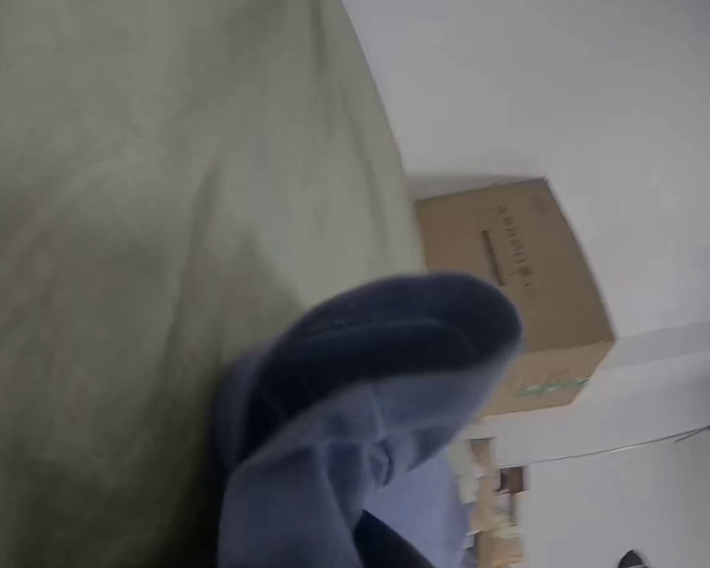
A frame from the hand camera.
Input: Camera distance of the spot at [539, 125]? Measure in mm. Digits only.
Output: 943
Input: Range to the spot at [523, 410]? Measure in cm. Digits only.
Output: 109.8
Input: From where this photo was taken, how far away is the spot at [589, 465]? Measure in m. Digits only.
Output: 2.751
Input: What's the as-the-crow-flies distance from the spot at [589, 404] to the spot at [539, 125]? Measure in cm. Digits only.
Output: 290.8
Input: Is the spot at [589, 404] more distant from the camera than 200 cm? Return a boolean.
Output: True
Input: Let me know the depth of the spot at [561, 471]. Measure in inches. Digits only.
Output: 111.0
